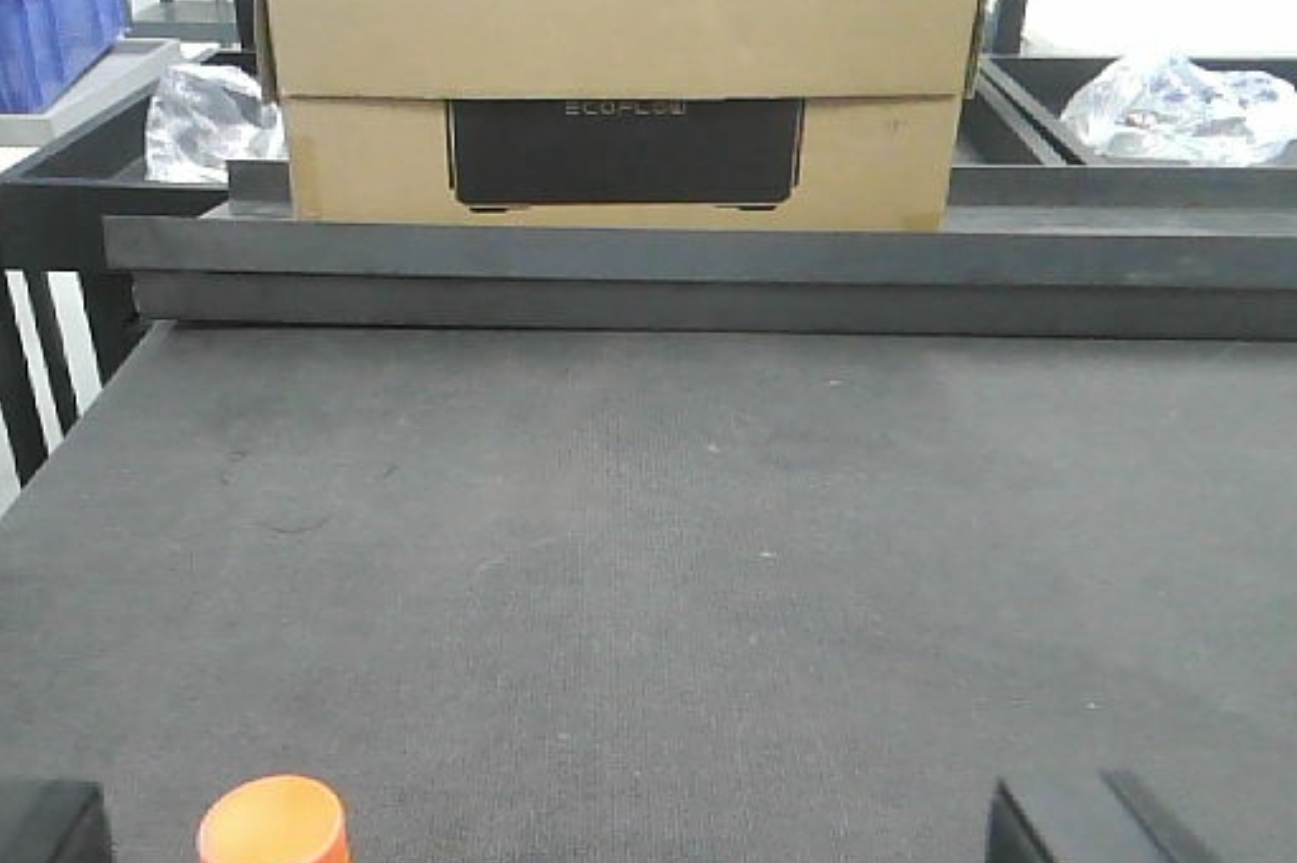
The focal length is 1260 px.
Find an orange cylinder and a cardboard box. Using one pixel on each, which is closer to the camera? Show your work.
Orange cylinder: at (275, 856), depth ~ 38.4 cm
Cardboard box: at (468, 82), depth ~ 83.5 cm
Compare the depths: 38.4 < 83.5
Closer: orange cylinder
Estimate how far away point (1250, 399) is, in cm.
80.4
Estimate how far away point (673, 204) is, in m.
0.882
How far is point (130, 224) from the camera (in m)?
0.886
